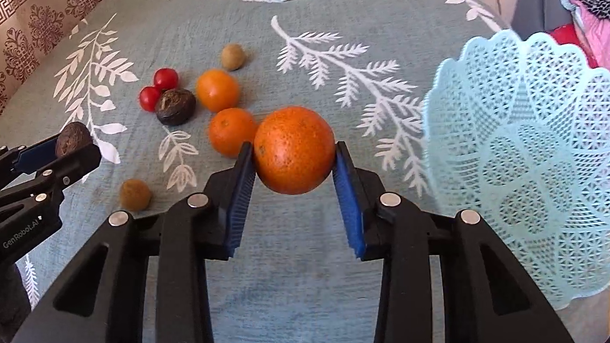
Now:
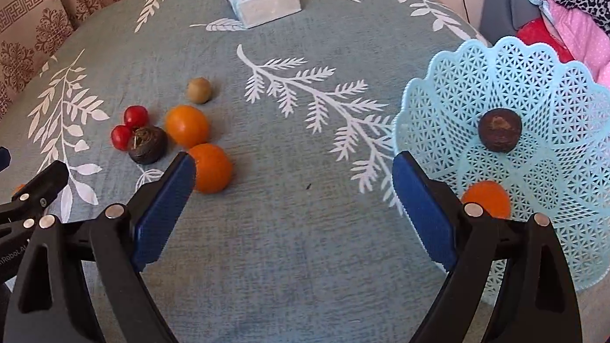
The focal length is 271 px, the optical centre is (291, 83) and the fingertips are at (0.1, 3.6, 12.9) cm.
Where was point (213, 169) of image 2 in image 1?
[240, 134]
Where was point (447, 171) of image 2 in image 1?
[470, 156]
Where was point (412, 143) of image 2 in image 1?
[440, 122]
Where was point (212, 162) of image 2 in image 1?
[240, 127]
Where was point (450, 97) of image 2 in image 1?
[480, 84]
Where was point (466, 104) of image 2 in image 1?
[495, 94]
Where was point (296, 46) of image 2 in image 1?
[331, 22]
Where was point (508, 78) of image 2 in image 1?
[537, 75]
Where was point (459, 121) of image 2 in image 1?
[486, 109]
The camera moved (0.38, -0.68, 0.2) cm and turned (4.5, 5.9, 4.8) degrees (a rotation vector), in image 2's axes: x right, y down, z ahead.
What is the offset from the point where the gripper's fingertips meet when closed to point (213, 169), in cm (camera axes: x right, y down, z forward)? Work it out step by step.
In image 1: (240, 134)
Lens distortion: small
With the camera's turn undone = (240, 134) rotated by (-4.5, -5.9, -4.8) degrees = (215, 163)
Disparity in y = 163 - 169 = -6 px, too small to triangulate
Estimated depth ≈ 18.0 cm
Right of the camera ≈ -5.5 cm
Down from the camera ≈ 6.2 cm
Offset = (right, down, depth) - fingertips = (-5.5, 6.2, 18.0) - (0.1, 3.6, 12.9) = (-5.6, 2.6, 5.1) cm
If I closed now, would that point be between the fingertips? no
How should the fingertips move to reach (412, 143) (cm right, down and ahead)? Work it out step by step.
In image 1: (440, 122)
Lens distortion: too large to triangulate
Estimated depth ≈ 16.1 cm
Right of the camera ≈ 7.9 cm
Down from the camera ≈ 3.9 cm
Offset = (right, down, depth) - fingertips = (7.9, 3.9, 16.1) - (0.1, 3.6, 12.9) = (7.8, 0.3, 3.2) cm
If I closed now, would that point be between the fingertips? no
